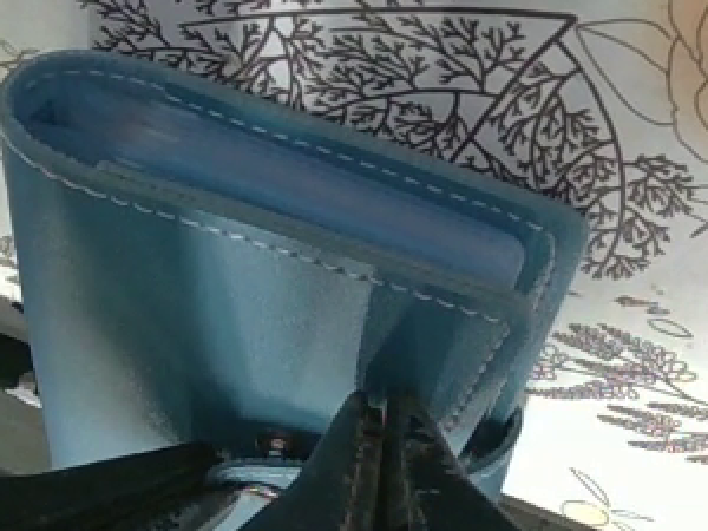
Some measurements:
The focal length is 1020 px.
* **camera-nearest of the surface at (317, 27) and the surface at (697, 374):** The surface at (317, 27)
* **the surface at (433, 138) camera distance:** 12.9cm
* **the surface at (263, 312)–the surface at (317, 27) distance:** 3.9cm
